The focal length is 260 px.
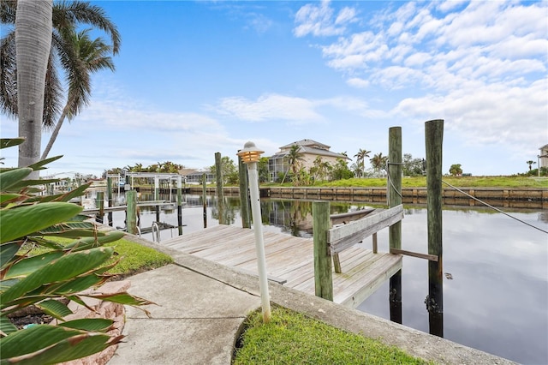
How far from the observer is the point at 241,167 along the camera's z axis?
737 cm

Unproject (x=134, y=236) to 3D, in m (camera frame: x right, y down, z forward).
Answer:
(-2.68, 1.05, 5.09)

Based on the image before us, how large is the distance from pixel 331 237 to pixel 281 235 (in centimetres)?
359

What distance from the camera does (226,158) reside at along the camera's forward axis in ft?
170

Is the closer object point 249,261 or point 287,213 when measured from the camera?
point 249,261

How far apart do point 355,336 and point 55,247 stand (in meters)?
1.91

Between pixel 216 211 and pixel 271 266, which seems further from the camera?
pixel 216 211

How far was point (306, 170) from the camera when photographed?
40906 millimetres

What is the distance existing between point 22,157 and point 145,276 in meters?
3.27

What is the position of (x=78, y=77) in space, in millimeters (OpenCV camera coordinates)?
(-8911, -4777, 12031)

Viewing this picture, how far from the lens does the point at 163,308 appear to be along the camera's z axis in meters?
2.32

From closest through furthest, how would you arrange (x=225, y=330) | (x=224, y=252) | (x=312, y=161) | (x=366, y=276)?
(x=225, y=330) → (x=366, y=276) → (x=224, y=252) → (x=312, y=161)

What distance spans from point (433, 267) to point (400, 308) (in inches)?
51.9

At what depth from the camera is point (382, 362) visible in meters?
1.64

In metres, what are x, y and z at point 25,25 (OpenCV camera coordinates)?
(-3.85, -2.43, 4.09)

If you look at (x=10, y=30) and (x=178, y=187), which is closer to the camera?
(x=10, y=30)

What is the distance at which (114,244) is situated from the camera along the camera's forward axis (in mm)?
4559

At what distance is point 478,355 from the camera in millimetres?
1774

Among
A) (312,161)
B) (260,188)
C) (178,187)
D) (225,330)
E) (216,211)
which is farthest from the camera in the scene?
(312,161)

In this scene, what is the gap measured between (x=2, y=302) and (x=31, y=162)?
5.20 m

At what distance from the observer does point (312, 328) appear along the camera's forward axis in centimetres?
201

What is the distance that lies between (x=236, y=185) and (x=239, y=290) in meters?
39.4

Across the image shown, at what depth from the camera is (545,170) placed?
106 feet
